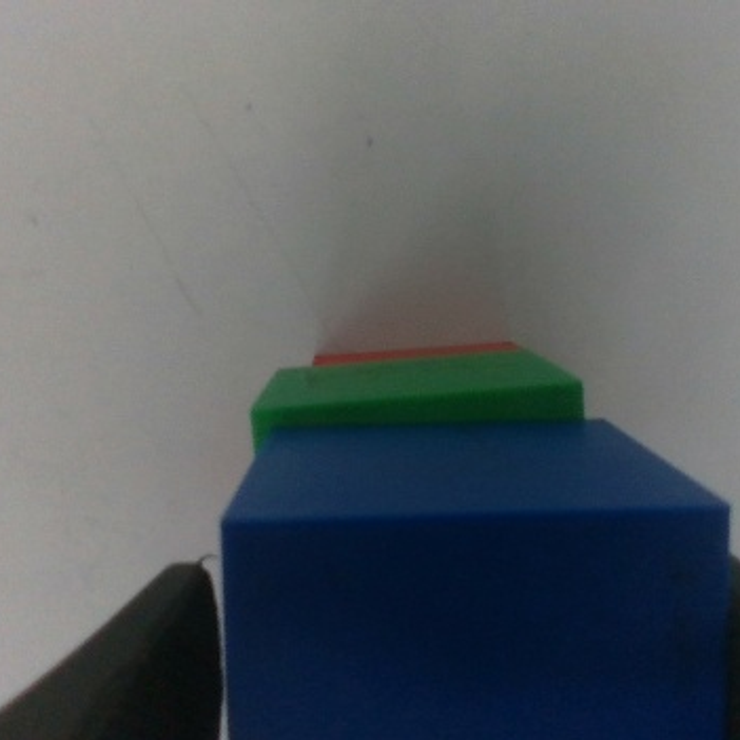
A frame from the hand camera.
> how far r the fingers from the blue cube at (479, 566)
2.4 centimeters
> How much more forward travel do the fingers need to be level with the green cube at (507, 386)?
6.0 centimeters
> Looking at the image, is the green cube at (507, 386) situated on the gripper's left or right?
Right
